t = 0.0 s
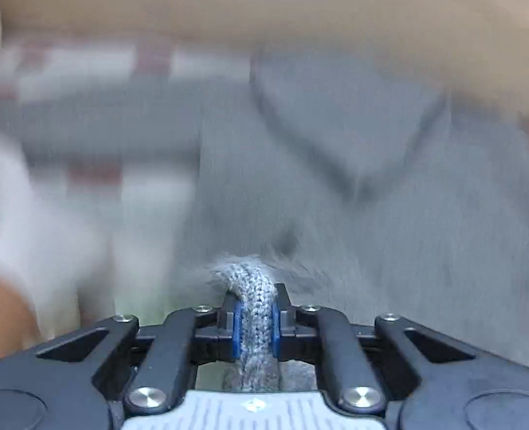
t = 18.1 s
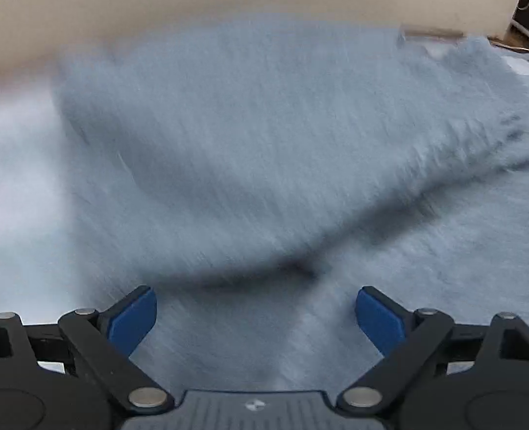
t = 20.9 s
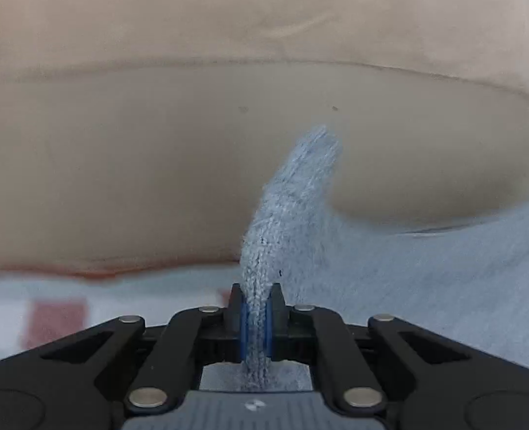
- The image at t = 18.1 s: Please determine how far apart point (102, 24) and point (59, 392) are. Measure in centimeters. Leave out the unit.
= 41.4
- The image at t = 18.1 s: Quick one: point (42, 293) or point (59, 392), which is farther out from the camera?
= point (42, 293)
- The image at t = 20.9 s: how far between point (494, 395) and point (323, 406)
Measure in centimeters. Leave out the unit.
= 3.8
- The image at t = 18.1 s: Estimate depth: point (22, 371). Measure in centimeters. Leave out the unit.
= 6.0
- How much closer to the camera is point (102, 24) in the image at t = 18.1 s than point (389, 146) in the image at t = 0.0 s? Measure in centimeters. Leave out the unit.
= 14.9
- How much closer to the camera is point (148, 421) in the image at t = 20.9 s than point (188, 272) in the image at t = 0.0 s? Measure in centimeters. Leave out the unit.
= 28.8
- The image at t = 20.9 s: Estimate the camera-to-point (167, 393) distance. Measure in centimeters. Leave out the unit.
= 6.4
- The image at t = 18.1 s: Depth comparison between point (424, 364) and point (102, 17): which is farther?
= point (102, 17)
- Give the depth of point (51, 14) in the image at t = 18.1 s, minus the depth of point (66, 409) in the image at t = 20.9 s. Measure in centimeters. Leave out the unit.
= 25.5
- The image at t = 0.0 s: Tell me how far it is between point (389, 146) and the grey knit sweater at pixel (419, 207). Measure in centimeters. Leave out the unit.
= 10.0
